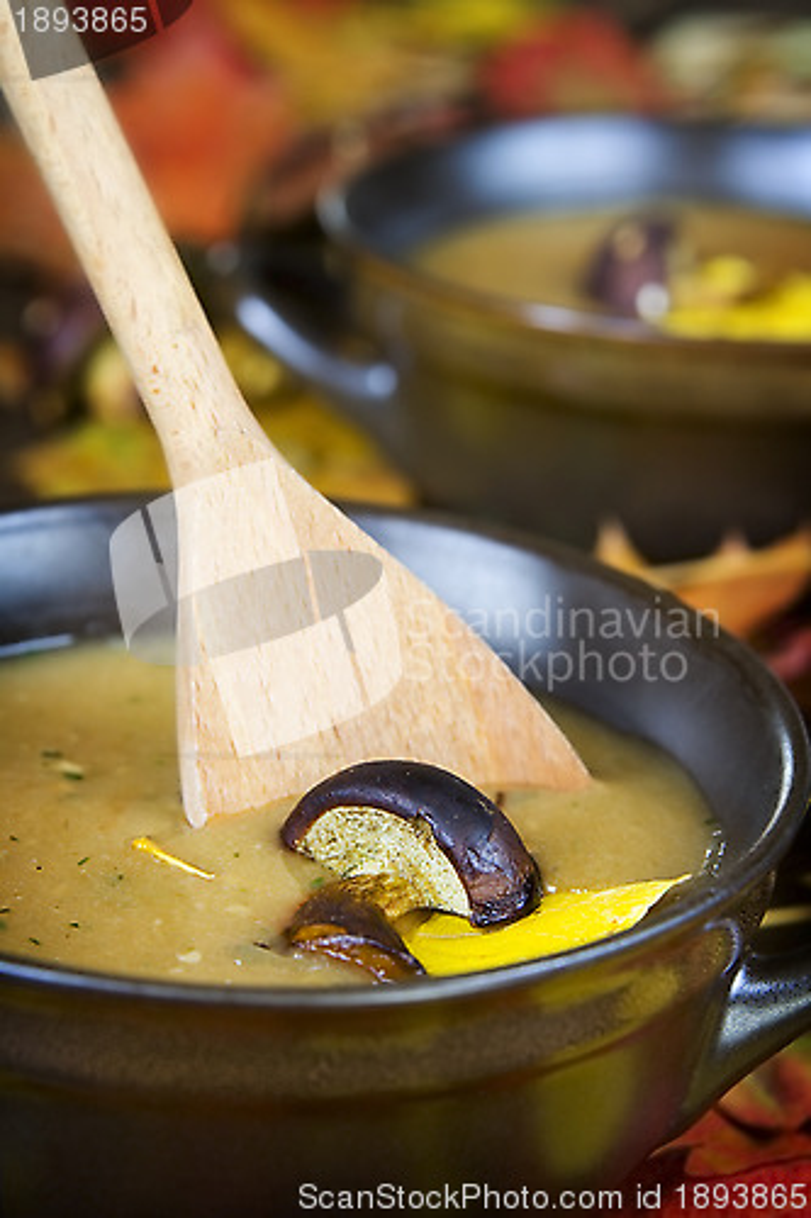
the mushroom slice seen at (420, 839) camera range ... 47.6 centimetres
the mushroom slice seen at (420, 839) maximum length ... 4.0 centimetres
